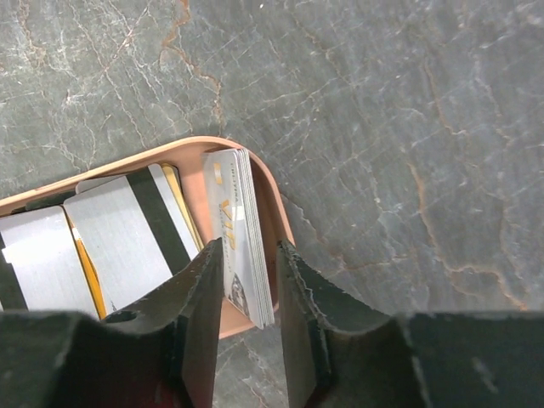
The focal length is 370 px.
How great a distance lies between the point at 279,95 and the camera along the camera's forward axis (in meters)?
0.22

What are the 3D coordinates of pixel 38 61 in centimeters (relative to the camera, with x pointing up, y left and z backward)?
(7.8, 12.9, -19.5)

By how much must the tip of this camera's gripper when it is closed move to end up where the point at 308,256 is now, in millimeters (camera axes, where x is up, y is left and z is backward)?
(-16, -33, -87)

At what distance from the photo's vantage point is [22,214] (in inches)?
7.54

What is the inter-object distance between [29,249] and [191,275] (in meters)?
0.14

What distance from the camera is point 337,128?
0.747ft

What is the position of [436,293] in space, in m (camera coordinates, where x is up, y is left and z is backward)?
(-0.061, -0.111, -0.254)

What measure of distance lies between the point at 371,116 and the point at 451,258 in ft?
0.37

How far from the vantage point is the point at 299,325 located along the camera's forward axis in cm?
7.6

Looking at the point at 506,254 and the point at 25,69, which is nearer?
the point at 25,69

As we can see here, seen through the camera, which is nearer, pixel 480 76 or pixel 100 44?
pixel 100 44

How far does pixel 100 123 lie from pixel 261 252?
12.0 cm

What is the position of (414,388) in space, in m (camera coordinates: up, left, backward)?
(-0.016, -0.012, -0.031)

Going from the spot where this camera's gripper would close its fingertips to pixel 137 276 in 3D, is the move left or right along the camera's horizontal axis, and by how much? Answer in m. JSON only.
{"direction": "left", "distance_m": 0.066}

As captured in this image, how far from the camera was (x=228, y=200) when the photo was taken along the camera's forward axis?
0.18 metres

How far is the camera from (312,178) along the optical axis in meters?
0.23

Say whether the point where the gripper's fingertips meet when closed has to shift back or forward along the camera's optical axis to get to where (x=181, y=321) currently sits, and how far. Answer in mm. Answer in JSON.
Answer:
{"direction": "back", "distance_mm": 81}

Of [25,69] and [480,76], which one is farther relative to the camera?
[480,76]

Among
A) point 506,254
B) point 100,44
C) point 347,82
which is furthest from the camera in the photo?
point 506,254

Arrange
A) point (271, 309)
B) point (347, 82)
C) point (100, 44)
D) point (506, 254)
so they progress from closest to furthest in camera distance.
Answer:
point (271, 309) < point (100, 44) < point (347, 82) < point (506, 254)

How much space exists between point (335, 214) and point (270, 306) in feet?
0.27

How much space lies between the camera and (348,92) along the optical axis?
22.6cm

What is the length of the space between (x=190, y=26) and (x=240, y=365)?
0.689 ft

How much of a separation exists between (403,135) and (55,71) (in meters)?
0.21

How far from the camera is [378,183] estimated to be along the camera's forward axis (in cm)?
23.7

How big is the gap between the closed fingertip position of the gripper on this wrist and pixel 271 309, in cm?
4.5

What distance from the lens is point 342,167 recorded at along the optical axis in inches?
9.11
